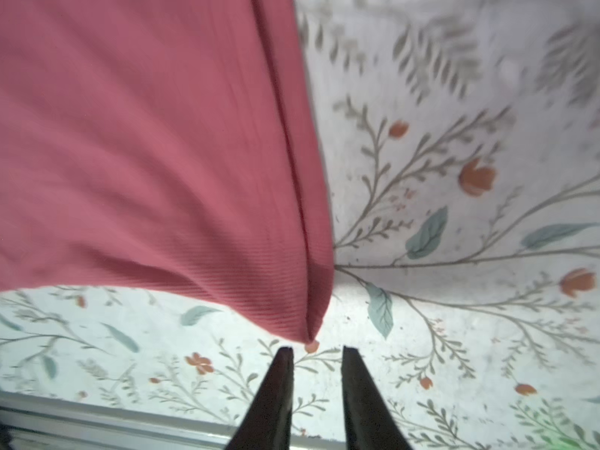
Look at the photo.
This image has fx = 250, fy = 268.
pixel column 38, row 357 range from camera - 21.9 centimeters.
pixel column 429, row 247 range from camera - 9.9 centimeters.
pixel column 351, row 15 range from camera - 7.8 centimeters.
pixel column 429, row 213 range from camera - 9.4 centimeters.
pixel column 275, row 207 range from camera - 10.8 centimeters.
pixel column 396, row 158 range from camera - 9.0 centimeters.
